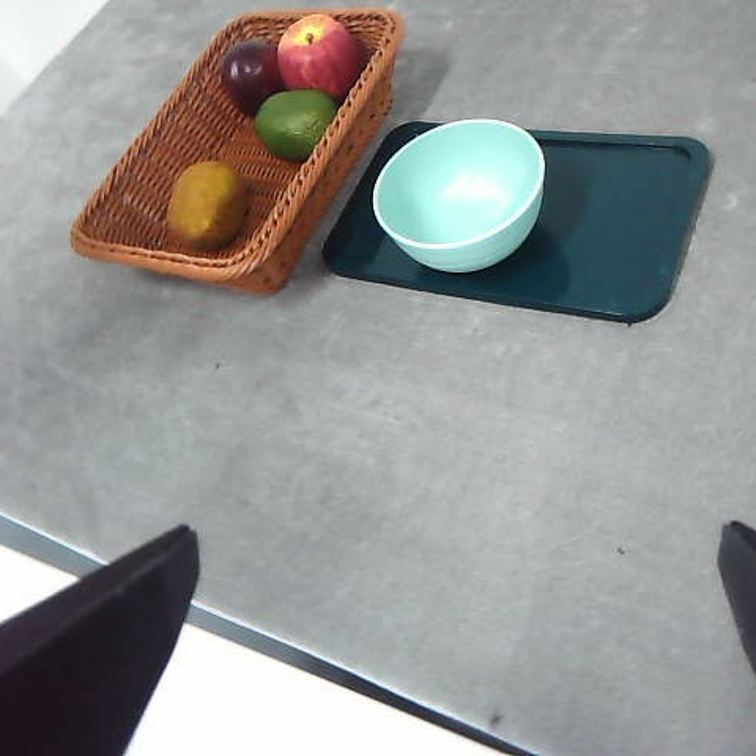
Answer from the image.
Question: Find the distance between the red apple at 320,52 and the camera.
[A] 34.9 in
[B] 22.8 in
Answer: B

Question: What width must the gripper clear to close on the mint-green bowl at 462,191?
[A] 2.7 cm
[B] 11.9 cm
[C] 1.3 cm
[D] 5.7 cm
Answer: B

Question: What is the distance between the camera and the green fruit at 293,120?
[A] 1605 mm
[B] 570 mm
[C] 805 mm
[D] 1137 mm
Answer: B

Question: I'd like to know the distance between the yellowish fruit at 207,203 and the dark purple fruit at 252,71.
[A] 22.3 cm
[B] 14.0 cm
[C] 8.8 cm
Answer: B

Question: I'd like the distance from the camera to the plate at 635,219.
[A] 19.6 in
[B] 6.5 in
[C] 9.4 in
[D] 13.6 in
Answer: A

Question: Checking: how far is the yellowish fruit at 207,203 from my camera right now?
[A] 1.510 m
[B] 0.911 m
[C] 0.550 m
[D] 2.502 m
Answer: C

